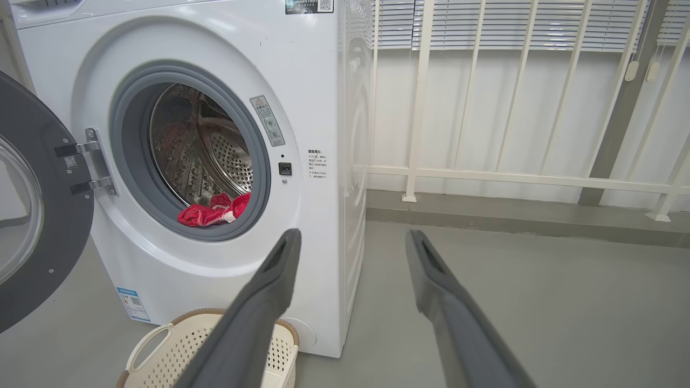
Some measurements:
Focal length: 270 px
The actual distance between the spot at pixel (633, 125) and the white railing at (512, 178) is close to 0.6 m.
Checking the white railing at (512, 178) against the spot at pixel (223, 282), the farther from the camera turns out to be the white railing at (512, 178).
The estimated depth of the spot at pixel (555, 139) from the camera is 1.2 m.
